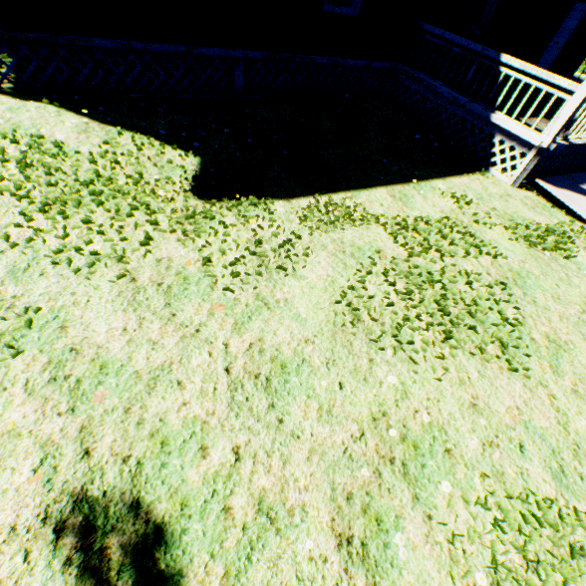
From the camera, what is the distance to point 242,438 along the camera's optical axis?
2.65m

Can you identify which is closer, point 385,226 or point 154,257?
point 154,257

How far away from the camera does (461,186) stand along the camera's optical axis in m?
7.21

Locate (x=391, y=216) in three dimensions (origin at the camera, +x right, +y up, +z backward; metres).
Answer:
(1.76, 1.37, -5.79)

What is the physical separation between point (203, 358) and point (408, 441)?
204 centimetres

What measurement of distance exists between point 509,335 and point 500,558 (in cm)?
241

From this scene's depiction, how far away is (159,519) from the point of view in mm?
2214

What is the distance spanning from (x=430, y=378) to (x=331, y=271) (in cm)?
171

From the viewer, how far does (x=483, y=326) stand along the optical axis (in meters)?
4.01

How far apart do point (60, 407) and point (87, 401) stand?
19cm

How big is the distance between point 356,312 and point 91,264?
3.00 metres

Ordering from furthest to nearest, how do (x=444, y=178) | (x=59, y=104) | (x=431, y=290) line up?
(x=444, y=178) → (x=59, y=104) → (x=431, y=290)

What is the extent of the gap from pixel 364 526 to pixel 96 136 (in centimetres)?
657

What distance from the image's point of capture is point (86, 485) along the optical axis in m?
2.24

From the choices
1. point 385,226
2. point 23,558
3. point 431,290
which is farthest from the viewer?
point 385,226

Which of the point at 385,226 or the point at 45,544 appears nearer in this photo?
the point at 45,544

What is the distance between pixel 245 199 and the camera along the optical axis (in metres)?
5.13

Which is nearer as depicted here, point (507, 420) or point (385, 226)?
point (507, 420)

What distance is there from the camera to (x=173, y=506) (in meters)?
2.27

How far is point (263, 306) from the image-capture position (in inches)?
141

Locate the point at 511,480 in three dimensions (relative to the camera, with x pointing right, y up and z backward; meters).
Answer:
(1.95, -1.68, -2.87)

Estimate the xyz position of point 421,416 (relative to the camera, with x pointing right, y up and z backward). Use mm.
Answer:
(1235, -1191, -3095)

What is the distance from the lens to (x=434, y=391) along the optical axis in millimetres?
3290
